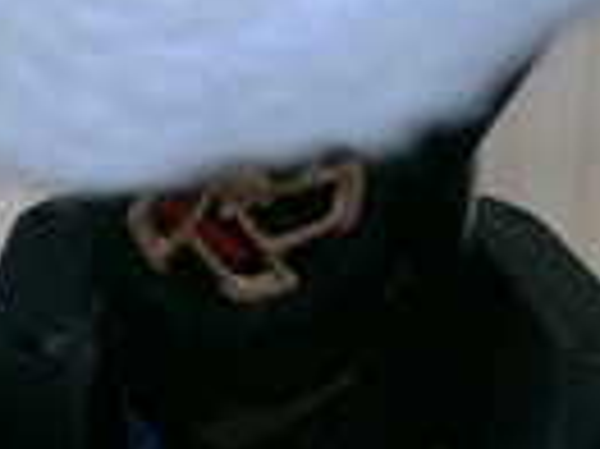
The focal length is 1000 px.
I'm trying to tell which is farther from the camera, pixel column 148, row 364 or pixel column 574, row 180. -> From the camera's viewpoint, the farther of pixel column 148, row 364 and pixel column 574, row 180 is pixel column 574, row 180.
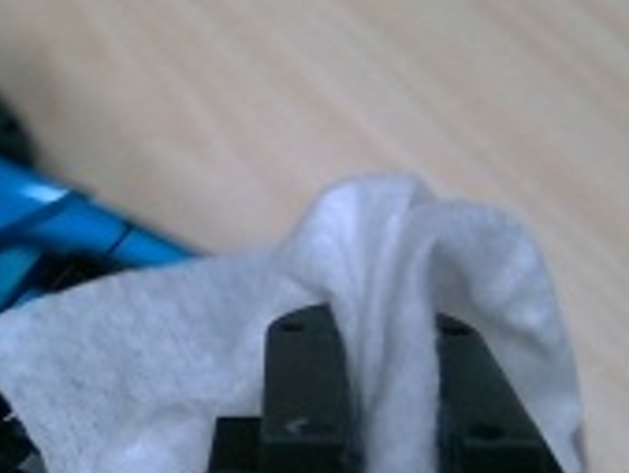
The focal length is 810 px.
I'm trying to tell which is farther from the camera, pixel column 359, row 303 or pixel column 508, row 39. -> From the camera's viewpoint, the farther of pixel column 359, row 303 and pixel column 508, row 39 is pixel column 508, row 39.
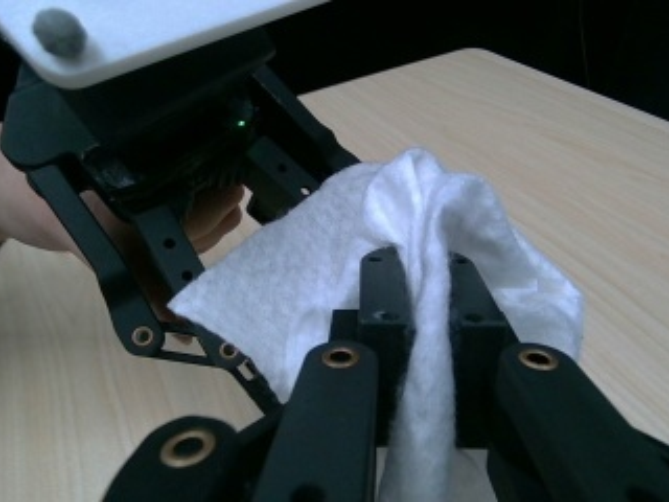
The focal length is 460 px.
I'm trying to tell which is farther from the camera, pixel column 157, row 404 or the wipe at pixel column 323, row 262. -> From the camera's viewpoint, the farther of pixel column 157, row 404 and the wipe at pixel column 323, row 262 is pixel column 157, row 404.
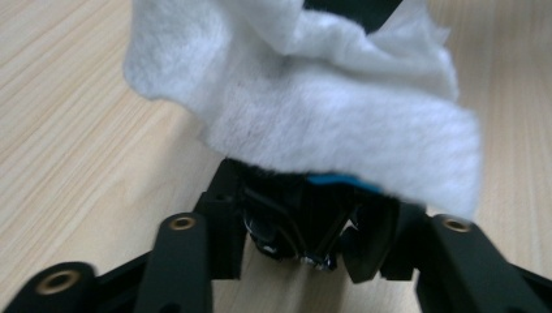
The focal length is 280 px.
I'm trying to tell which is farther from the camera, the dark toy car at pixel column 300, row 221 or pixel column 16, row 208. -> From the camera's viewpoint, the farther of the dark toy car at pixel column 300, row 221 and pixel column 16, row 208 is pixel column 16, row 208.
